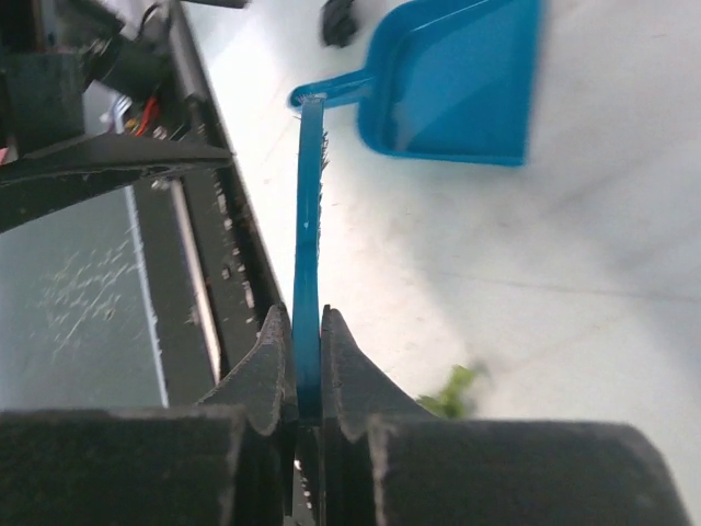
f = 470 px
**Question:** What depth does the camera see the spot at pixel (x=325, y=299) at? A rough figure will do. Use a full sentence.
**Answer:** Measured from the camera, the spot at pixel (x=325, y=299) is 347 mm away.

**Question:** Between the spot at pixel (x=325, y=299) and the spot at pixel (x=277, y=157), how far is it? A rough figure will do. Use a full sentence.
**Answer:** The spot at pixel (x=277, y=157) and the spot at pixel (x=325, y=299) sit about 139 mm from each other.

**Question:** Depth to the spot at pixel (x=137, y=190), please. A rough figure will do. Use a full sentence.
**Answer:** By my estimate, the spot at pixel (x=137, y=190) is 508 mm from the camera.

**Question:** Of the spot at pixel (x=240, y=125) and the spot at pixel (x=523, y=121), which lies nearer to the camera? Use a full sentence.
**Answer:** Comparing the spot at pixel (x=240, y=125) with the spot at pixel (x=523, y=121), the nearer to the camera is the spot at pixel (x=523, y=121).

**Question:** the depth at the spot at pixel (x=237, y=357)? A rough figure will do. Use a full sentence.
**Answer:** Along the camera's viewing axis, the spot at pixel (x=237, y=357) is 378 mm out.

